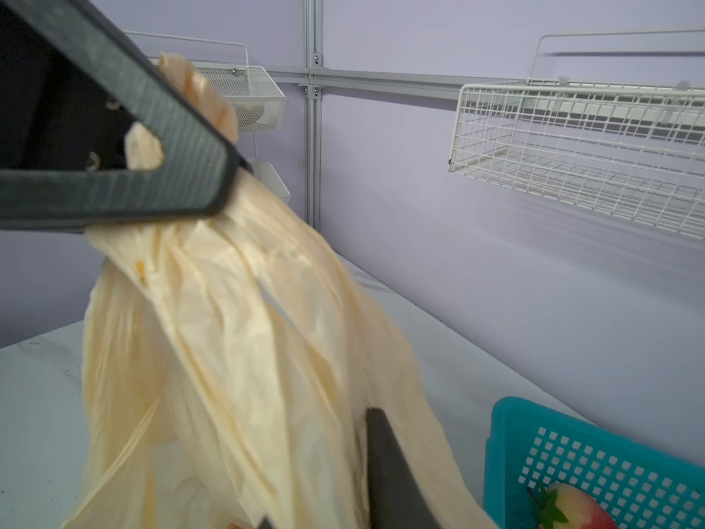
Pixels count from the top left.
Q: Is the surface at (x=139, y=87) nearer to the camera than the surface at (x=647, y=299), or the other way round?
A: The surface at (x=139, y=87).
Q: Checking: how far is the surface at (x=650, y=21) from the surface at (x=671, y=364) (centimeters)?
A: 36.3 centimetres.
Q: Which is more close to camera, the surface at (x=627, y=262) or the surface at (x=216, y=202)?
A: The surface at (x=216, y=202).
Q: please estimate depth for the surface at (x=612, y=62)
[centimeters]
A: 32.8 centimetres.
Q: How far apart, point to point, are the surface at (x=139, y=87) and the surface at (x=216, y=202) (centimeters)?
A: 2.8 centimetres.
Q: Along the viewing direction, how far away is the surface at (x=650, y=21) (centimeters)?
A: 30.0 centimetres.
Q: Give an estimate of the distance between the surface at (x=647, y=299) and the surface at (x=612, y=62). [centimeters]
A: 26.4 centimetres.
